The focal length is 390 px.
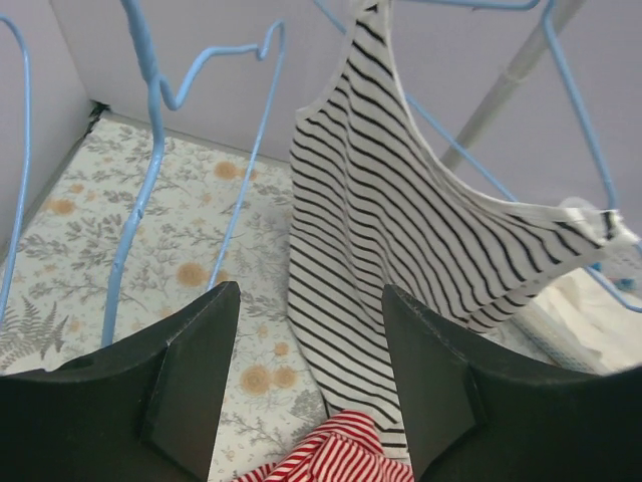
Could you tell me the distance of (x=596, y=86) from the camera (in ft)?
1.702

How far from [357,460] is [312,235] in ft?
0.956

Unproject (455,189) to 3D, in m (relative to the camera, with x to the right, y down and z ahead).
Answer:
(0.119, -0.046, 0.326)

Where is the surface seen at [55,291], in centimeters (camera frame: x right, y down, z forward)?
(-35.7, 6.5, 54.0)

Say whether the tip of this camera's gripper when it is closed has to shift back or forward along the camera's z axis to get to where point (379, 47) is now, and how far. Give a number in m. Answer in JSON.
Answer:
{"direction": "forward", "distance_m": 0.182}

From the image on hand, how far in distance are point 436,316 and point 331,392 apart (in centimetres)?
47.3

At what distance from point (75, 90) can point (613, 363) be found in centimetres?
95.5

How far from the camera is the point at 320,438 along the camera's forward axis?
1.564 feet

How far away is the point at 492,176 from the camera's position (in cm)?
68.8

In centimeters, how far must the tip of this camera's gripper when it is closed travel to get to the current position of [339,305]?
43.8

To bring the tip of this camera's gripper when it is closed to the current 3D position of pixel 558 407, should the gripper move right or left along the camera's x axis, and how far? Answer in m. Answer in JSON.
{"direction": "right", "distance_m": 0.030}

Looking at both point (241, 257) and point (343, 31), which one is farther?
point (241, 257)

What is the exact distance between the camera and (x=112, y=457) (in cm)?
6.3

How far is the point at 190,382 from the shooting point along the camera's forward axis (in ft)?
0.305

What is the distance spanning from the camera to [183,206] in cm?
64.1

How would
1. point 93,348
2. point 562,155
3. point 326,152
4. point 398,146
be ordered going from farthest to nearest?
1. point 562,155
2. point 93,348
3. point 326,152
4. point 398,146

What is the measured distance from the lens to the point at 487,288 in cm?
36.2

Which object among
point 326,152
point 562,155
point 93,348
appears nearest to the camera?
point 326,152

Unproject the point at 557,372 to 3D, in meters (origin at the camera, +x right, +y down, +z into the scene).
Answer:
(0.043, 0.022, 0.068)

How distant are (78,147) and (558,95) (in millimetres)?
756

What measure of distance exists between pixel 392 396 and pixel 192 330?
0.507 m

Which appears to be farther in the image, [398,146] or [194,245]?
[194,245]

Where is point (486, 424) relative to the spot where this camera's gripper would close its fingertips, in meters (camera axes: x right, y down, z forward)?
(0.028, 0.010, -0.088)

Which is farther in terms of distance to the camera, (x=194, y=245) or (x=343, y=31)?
(x=194, y=245)

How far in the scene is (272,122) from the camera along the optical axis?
2.199ft

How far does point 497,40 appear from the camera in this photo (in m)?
0.491

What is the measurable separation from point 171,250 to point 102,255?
96 millimetres
